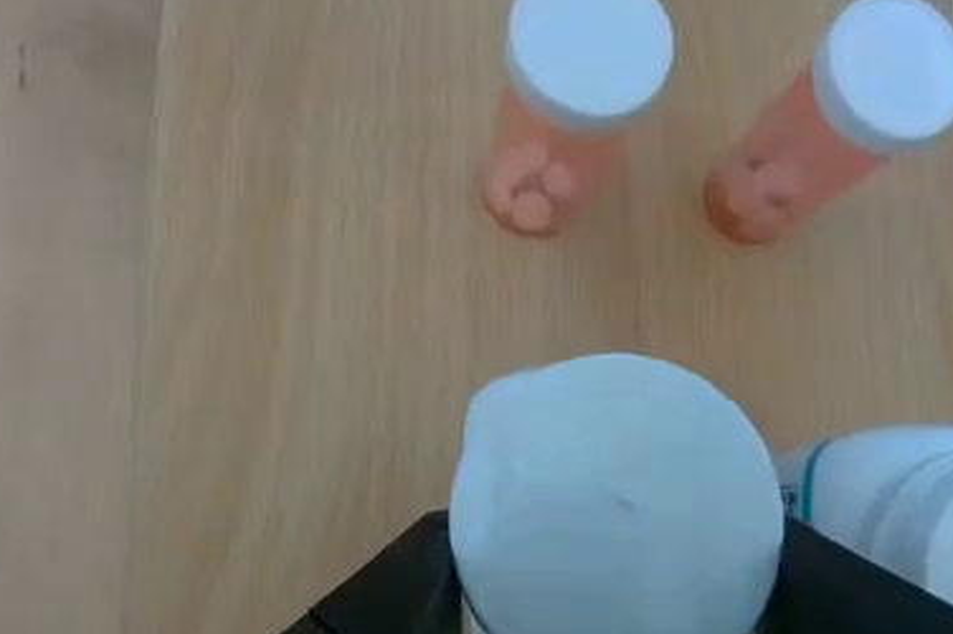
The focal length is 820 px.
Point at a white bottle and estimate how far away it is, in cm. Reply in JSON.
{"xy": [617, 508], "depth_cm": 9.1}
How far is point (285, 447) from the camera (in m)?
0.170
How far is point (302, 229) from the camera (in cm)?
17.7
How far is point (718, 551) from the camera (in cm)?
9.1
